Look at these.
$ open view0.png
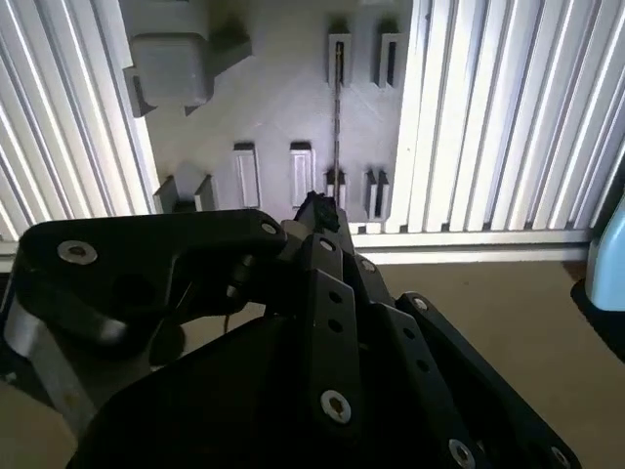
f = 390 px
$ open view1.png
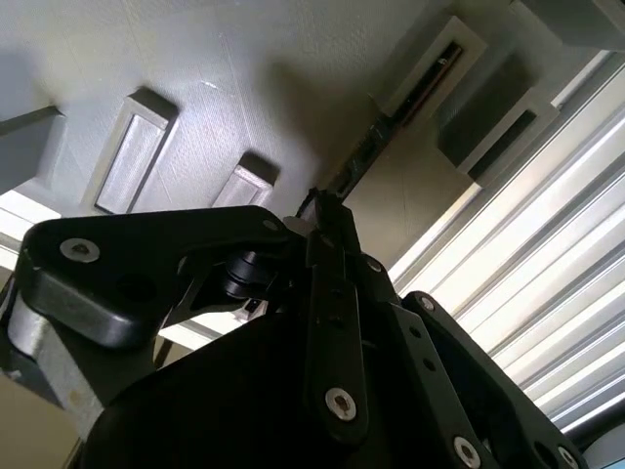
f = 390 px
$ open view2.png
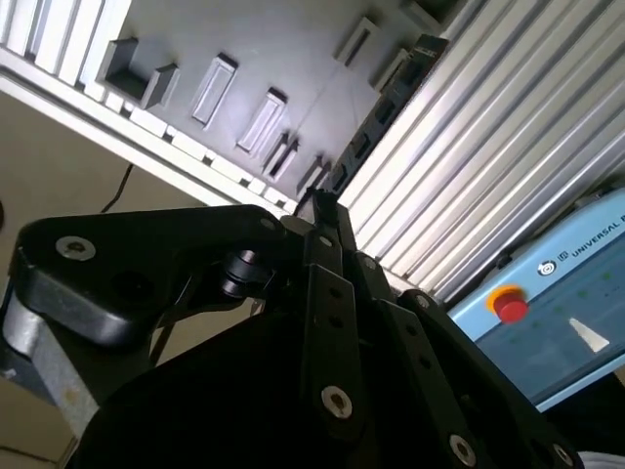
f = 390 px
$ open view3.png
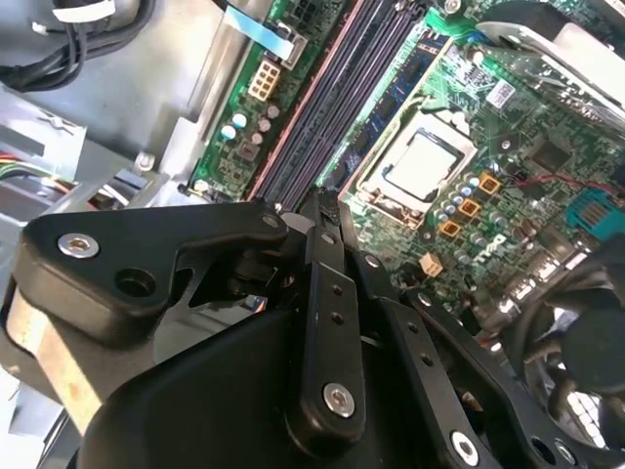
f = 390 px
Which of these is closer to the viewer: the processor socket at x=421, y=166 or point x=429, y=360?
point x=429, y=360
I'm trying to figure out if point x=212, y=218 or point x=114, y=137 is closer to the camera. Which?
point x=212, y=218
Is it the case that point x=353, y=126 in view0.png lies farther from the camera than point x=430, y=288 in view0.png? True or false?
false
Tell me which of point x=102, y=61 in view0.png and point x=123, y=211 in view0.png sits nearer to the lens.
point x=102, y=61 in view0.png
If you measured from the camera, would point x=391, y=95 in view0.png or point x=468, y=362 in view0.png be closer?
point x=468, y=362 in view0.png
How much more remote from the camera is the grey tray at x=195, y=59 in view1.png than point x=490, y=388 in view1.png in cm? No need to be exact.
5
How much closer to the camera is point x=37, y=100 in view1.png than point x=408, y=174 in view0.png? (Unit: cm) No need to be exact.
19
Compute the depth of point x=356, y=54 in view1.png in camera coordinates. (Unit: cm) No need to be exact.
14
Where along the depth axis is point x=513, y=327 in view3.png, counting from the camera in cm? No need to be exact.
24
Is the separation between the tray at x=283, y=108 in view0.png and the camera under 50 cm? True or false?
true
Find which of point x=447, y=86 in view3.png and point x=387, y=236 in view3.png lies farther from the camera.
point x=387, y=236 in view3.png
